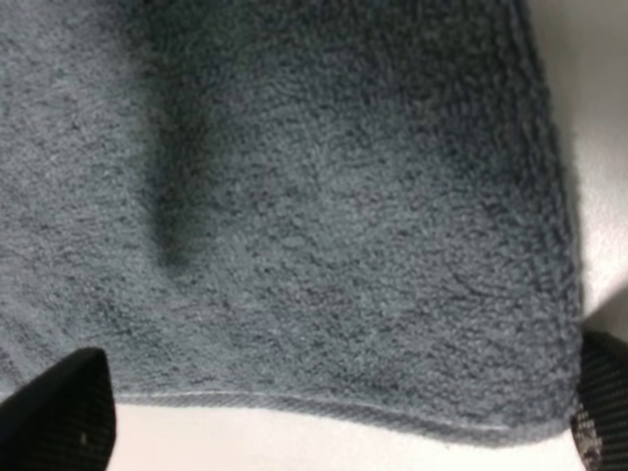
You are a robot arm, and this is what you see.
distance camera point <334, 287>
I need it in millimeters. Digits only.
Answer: 128
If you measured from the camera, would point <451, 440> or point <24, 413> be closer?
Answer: point <24, 413>
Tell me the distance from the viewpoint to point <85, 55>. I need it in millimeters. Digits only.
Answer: 116
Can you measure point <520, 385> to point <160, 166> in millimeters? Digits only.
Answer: 86
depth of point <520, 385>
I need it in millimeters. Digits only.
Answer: 120
